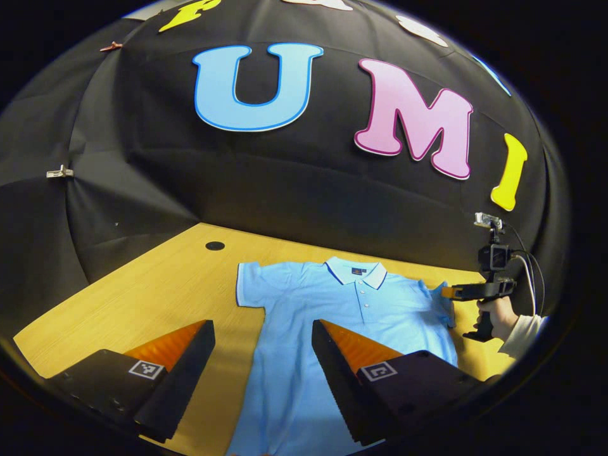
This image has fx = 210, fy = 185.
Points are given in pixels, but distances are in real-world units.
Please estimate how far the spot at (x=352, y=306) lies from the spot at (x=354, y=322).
5.1 centimetres

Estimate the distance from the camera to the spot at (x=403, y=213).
49.7 centimetres

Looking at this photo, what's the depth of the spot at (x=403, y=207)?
48.7 centimetres

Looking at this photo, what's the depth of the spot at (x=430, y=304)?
39.4 centimetres

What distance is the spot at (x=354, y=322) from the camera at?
32.0 centimetres

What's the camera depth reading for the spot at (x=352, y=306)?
36.8 centimetres

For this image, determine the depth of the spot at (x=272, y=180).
48.8 centimetres

